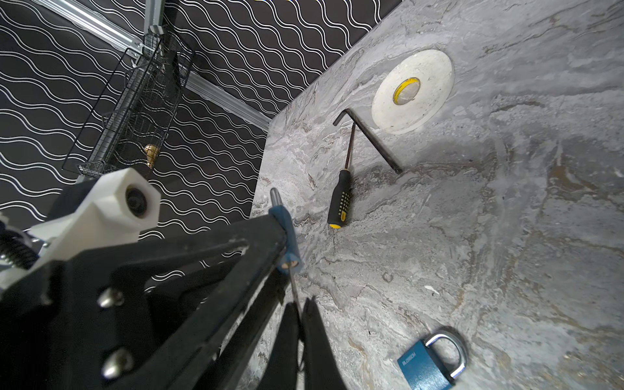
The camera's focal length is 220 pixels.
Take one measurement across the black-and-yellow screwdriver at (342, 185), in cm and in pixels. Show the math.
Actual size ≈ 19.3 cm
Edge pixels: (335, 228), (354, 122)
Size in the image = sqrt((354 - 335)^2 + (228 - 122)^2) = 108 px
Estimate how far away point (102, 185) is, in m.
0.130
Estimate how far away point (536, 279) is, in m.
0.173
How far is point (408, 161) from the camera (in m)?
0.295
